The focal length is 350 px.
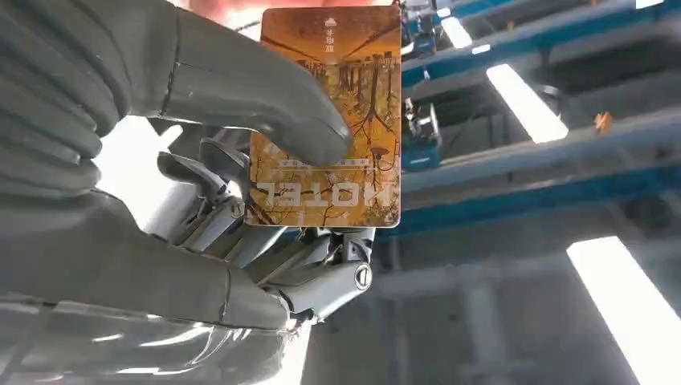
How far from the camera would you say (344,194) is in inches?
5.17

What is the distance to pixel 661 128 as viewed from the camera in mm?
1836

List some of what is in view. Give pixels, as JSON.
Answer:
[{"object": "orange hotel card", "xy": [354, 112]}]
